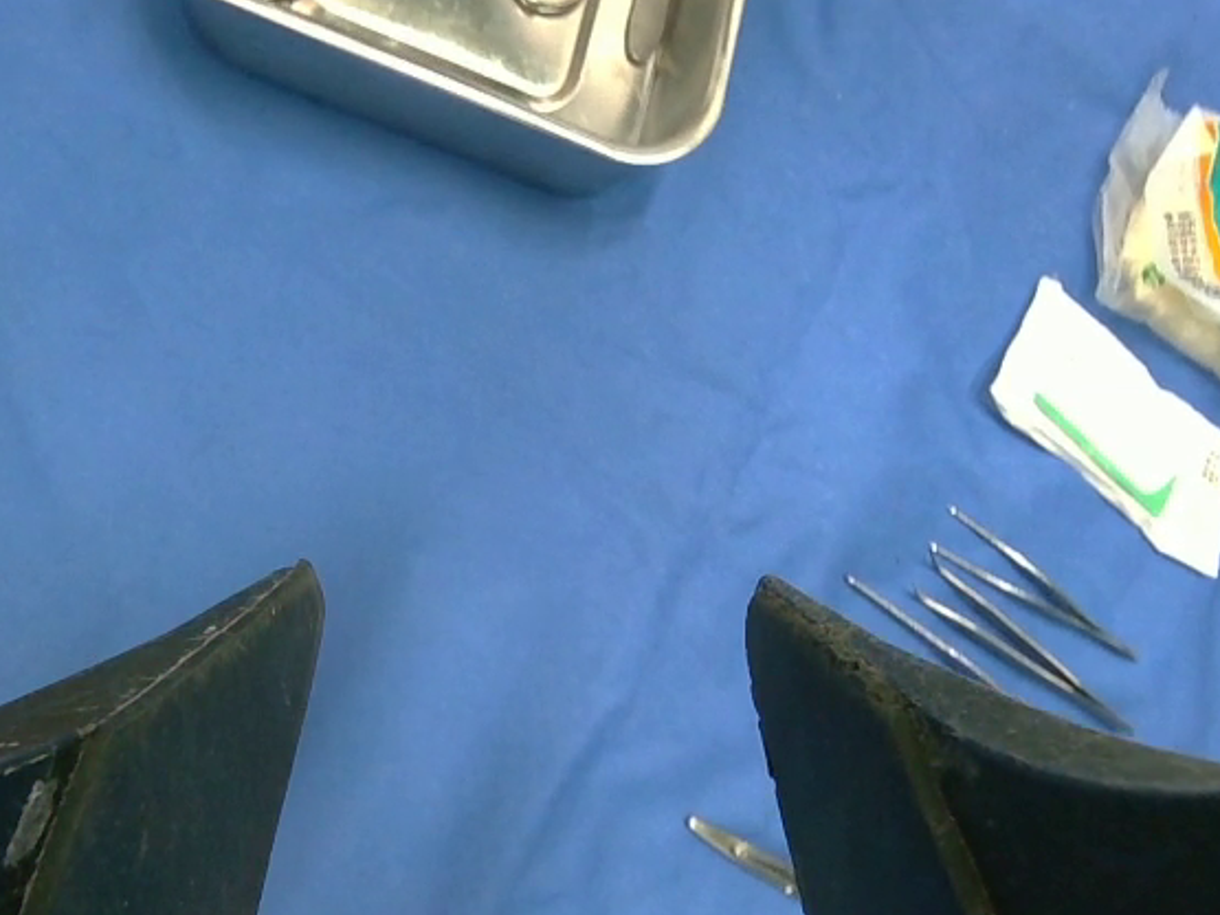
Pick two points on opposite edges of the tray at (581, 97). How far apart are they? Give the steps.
Physical span ≈ 13.4 cm
Edges: (258, 73), (728, 73)
Span in pixels = 728 - 258 = 470 px
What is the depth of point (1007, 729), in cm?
8.2
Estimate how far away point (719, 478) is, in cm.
28.0
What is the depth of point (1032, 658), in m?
0.314
